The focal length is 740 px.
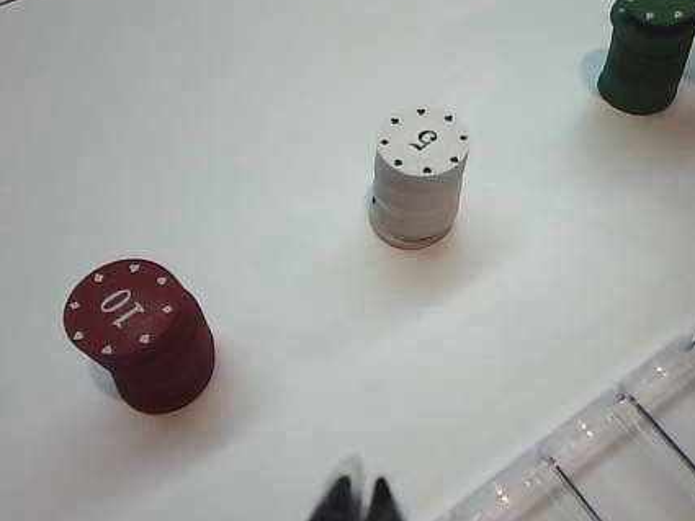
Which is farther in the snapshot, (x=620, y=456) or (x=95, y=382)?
(x=95, y=382)

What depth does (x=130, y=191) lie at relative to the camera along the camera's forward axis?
0.363 m

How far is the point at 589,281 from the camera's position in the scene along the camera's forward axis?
31.5 cm

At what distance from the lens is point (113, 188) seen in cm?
36.5

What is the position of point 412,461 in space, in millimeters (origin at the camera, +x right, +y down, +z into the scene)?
(25, 75, 282)

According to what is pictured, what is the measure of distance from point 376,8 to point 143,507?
0.284 metres

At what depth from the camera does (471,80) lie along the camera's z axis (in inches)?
15.14

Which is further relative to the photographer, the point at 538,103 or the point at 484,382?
the point at 538,103

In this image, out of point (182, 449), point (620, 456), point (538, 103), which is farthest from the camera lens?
point (538, 103)

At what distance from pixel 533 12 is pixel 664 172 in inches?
5.10

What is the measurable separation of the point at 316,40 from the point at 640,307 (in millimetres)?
226

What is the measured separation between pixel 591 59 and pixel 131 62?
24.8 cm

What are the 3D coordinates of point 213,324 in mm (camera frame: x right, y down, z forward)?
(-55, 26, 322)

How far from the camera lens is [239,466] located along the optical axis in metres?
0.289

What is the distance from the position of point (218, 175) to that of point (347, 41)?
11.1 centimetres

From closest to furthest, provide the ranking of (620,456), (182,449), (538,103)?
(620,456), (182,449), (538,103)

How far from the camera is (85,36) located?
1.393 feet

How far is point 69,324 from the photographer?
0.267 m

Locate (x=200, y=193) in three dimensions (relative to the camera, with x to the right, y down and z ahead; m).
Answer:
(-0.069, -0.032, 0.359)

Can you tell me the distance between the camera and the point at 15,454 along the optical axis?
0.300m

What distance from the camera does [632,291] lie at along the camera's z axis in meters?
0.310

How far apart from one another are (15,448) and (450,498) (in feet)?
0.539
